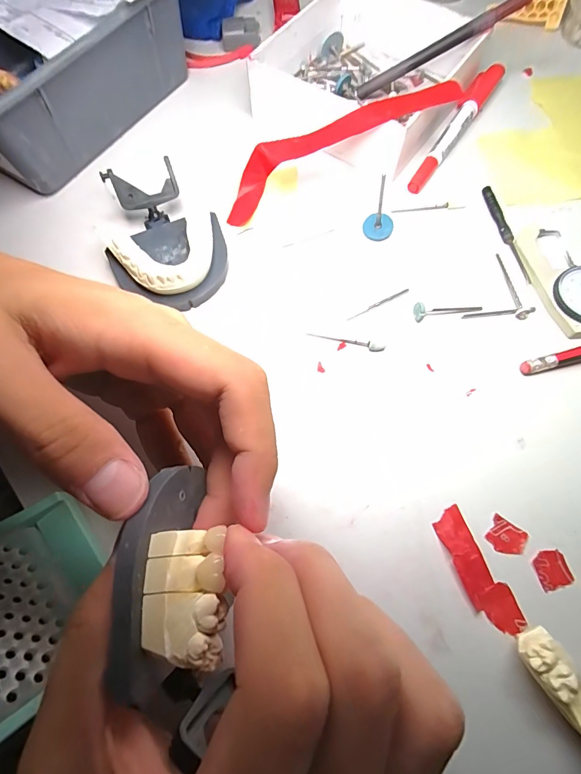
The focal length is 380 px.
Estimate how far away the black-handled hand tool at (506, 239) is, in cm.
24.2
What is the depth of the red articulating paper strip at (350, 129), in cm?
24.1
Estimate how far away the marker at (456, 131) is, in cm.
27.2
